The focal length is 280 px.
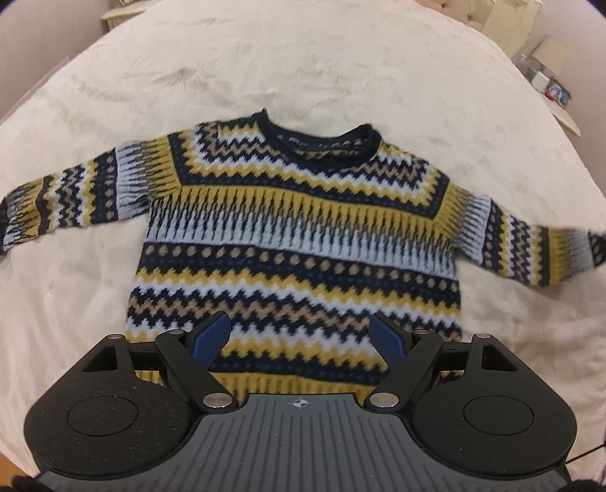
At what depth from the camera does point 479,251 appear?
0.340 m

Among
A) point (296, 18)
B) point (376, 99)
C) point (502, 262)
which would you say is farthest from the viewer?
point (296, 18)

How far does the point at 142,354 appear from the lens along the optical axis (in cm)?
8.3

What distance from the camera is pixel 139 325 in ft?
0.803

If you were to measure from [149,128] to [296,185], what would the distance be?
252 mm

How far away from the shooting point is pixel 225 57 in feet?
1.541

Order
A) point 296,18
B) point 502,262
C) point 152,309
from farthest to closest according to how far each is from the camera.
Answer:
1. point 296,18
2. point 502,262
3. point 152,309

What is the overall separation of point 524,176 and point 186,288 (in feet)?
2.135

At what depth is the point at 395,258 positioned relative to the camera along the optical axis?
32.2cm

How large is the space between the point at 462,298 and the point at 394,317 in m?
0.111

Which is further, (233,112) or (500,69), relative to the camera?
(500,69)

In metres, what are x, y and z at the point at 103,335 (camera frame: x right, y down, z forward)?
(-0.214, 0.087, 0.237)

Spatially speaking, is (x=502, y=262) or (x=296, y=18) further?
(x=296, y=18)

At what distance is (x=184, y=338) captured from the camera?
0.321 ft

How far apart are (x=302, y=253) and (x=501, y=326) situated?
28.6cm

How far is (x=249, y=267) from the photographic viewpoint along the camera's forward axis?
0.941 feet

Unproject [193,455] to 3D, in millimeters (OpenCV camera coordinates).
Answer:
(-22, 40, 42)

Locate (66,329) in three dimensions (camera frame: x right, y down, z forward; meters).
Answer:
(-0.270, 0.086, 0.229)

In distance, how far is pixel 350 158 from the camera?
37.6 cm

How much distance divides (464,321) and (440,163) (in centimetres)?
26.0

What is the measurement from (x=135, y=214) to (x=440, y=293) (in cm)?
38.0

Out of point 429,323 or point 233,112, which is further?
point 233,112

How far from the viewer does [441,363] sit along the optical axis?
8.5cm
